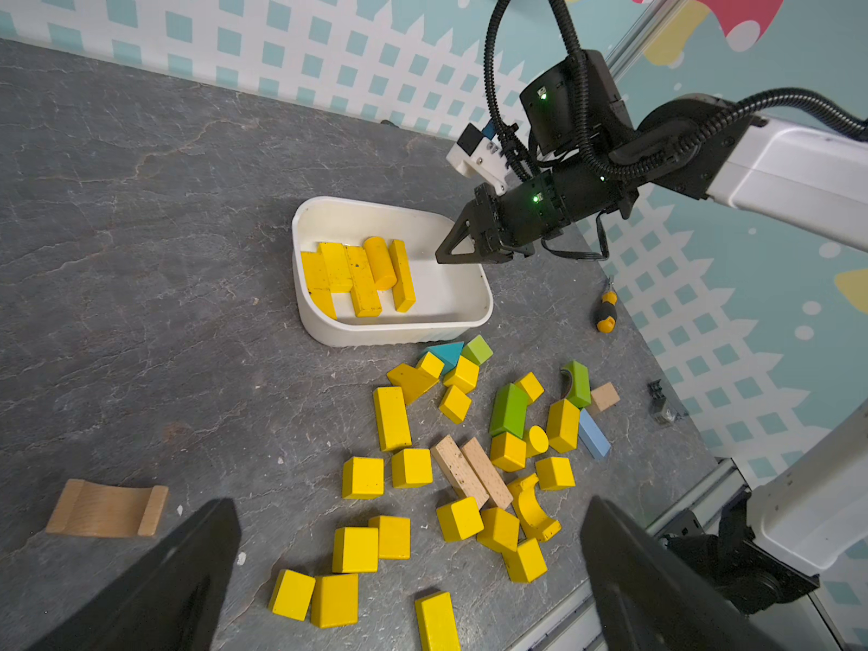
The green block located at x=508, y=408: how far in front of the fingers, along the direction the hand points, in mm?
285 mm
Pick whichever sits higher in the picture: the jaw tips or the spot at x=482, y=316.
the spot at x=482, y=316
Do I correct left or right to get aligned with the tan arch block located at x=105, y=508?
left
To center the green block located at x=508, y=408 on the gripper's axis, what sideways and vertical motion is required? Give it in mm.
125 mm right / 205 mm down
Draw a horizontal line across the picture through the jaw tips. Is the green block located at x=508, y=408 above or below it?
above
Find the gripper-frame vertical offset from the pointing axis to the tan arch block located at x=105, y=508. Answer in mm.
138 mm down
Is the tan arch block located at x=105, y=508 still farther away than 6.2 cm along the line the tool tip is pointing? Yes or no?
yes
